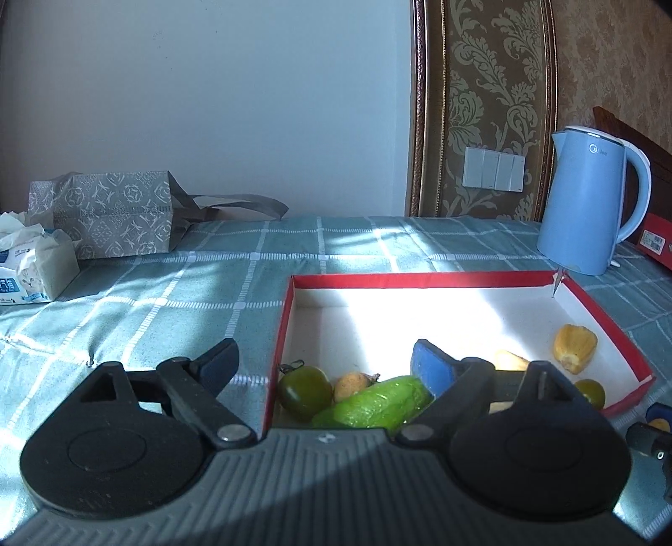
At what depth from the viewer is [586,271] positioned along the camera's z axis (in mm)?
377

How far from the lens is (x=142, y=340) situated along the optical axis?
24.9 centimetres

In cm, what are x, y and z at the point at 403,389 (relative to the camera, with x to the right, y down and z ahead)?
(4.4, 6.9, 16.2)

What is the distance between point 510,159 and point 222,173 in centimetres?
65.8

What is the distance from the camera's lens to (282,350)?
0.22 metres

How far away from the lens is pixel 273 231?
0.49 meters

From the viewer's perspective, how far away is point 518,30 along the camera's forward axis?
1.547 ft

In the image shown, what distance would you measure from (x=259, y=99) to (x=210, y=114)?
0.11 meters

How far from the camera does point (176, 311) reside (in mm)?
298

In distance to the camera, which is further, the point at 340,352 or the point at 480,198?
the point at 480,198

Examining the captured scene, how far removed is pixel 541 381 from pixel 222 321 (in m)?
0.27

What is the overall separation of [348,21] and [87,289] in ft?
2.23

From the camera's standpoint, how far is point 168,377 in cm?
8.0

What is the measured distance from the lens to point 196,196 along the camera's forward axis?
1.605 ft

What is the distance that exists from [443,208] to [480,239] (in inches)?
6.76

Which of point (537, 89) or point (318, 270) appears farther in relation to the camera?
point (537, 89)

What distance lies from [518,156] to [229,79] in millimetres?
677

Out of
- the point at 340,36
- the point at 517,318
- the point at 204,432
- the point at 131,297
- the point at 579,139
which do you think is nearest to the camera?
the point at 204,432

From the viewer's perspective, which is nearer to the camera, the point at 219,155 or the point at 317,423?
the point at 317,423

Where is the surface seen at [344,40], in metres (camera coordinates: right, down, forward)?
(0.040, -0.472, 0.528)

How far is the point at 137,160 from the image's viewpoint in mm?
617

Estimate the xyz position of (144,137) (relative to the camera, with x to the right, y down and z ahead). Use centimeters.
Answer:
(-42.2, -30.0, 59.8)

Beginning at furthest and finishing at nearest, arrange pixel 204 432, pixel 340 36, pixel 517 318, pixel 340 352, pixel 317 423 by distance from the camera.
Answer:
pixel 340 36
pixel 517 318
pixel 340 352
pixel 317 423
pixel 204 432
